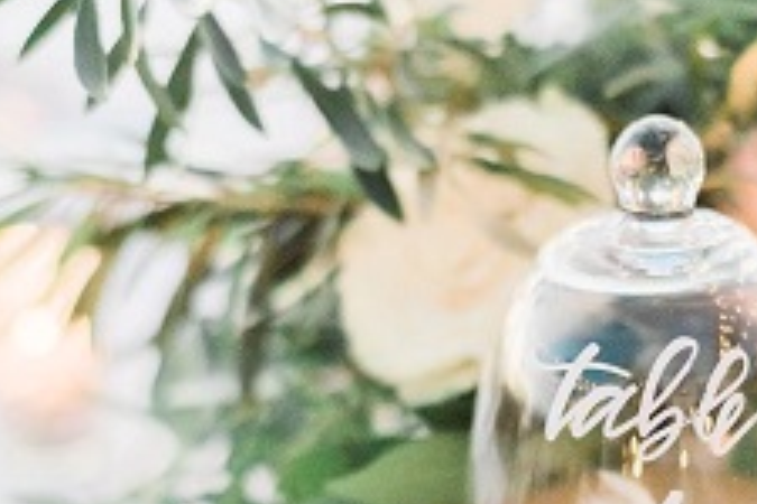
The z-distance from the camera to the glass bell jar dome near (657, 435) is 915 millimeters.
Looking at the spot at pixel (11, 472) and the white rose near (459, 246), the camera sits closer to the white rose near (459, 246).
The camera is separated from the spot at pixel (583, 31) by 1091 millimeters.
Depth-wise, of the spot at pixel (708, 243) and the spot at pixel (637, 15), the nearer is the spot at pixel (708, 243).
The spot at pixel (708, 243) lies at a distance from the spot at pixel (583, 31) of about 177 millimeters.
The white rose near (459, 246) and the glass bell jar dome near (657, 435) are 157 millimeters apart.
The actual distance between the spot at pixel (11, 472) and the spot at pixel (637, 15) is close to 356 millimeters.
